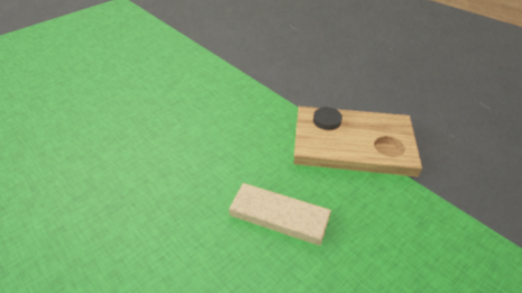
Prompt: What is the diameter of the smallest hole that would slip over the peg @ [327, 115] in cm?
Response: 2.4 centimeters

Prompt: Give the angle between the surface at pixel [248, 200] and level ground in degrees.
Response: 0°

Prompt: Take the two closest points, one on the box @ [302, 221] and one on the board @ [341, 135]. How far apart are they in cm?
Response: 3.9 centimeters

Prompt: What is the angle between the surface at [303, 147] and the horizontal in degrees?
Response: 0°

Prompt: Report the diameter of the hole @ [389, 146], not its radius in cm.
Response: 2.4 centimeters

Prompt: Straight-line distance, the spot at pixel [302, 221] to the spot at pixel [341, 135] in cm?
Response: 9.3 centimeters

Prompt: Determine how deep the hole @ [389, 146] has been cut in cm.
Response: 0.8 centimeters

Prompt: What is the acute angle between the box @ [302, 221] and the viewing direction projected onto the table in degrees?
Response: 70°

